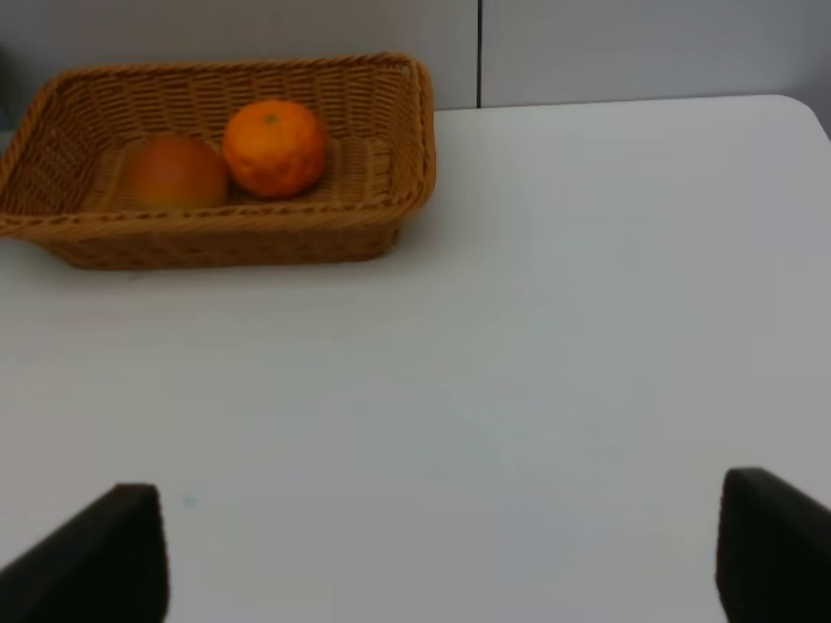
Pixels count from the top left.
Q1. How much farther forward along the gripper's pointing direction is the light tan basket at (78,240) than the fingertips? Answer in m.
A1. 0.372m

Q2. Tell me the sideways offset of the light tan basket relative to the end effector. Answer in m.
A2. 0.211m left

